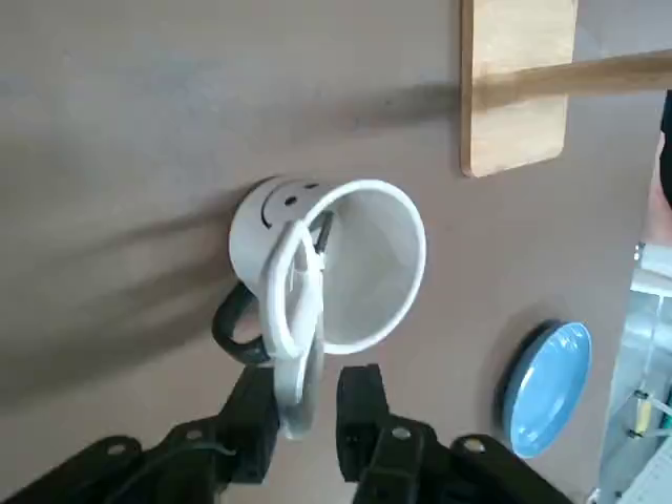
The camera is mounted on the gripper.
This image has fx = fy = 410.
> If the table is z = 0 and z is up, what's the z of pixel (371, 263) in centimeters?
5.0
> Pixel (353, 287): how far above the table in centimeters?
4.5
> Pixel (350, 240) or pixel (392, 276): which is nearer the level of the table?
pixel (350, 240)
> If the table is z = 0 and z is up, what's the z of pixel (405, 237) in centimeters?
7.6
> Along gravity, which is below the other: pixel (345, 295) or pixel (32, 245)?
pixel (32, 245)
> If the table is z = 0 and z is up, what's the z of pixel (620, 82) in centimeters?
10.1
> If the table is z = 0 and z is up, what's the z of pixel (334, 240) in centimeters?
1.6
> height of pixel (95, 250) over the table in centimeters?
0.0
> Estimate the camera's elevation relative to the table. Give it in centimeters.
24.7
